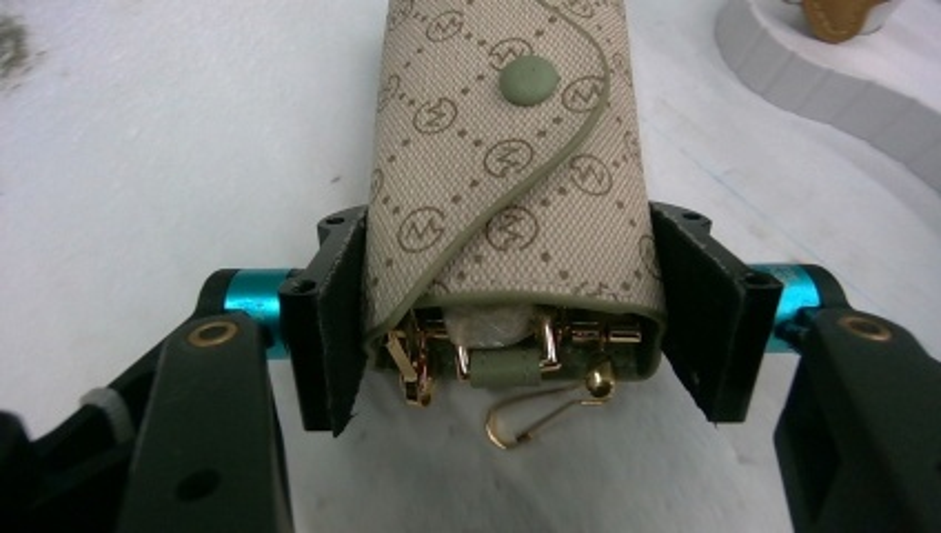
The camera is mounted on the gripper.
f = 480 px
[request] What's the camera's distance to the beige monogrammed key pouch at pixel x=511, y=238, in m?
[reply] 0.078 metres
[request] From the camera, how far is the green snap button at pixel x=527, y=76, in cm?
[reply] 8.5 centimetres
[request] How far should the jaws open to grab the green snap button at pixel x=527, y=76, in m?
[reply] 0.010 metres
